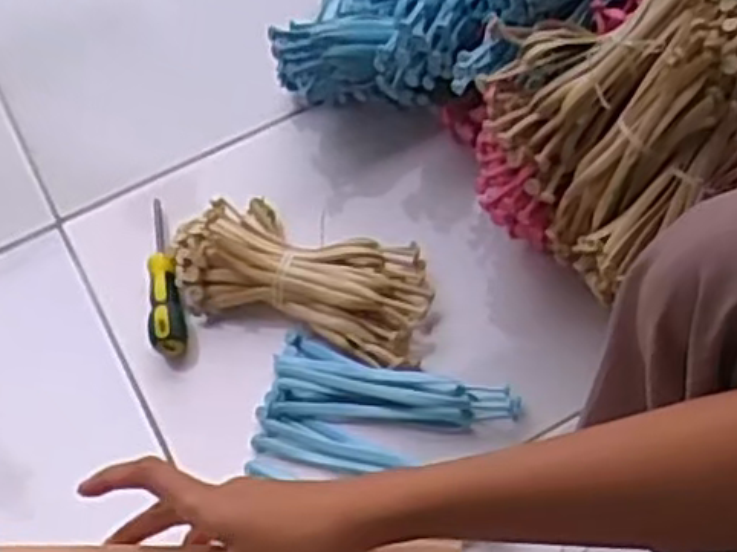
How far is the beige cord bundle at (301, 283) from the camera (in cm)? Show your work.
Endpoints: (172, 242), (432, 314)
Actual size ≈ 22.7 cm
Size in the image = sqrt((432 - 172)^2 + (314 - 242)^2) = 270 px
Focal length ≈ 970 px
Distance = focal length * actual size / size in the image = 970 * 22.7 / 270 = 81.6 cm
